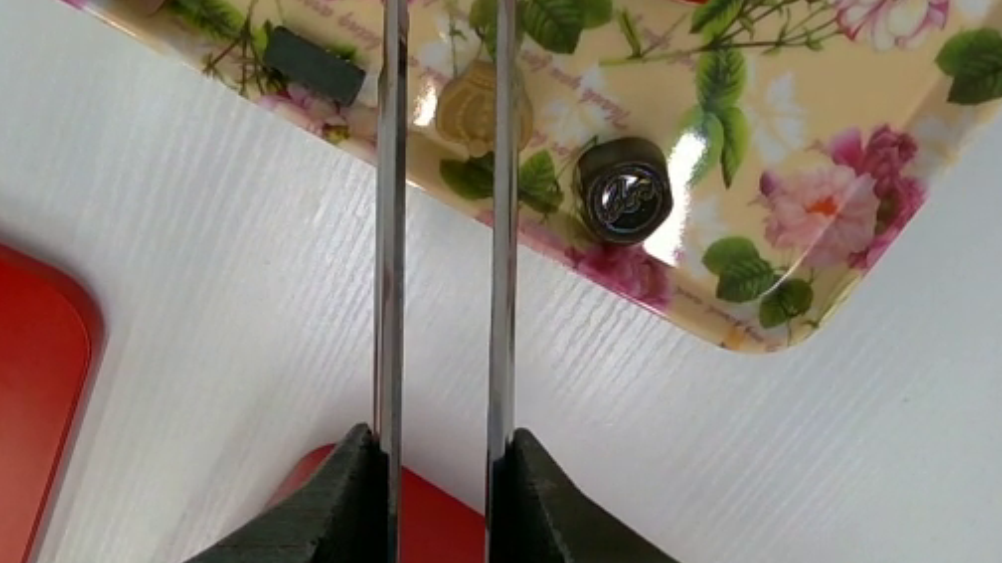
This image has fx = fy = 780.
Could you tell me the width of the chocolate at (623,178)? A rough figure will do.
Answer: 24 millimetres
